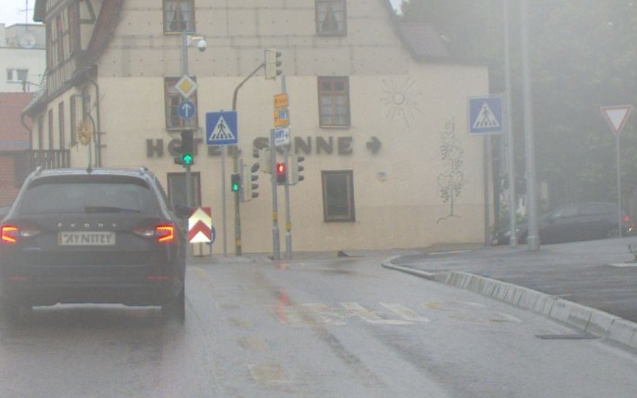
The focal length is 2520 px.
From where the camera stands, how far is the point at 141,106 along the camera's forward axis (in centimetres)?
7966

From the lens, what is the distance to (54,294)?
72.8 feet

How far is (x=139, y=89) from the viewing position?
7967cm

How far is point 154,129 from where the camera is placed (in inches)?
3137

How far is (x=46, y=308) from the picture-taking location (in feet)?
72.8
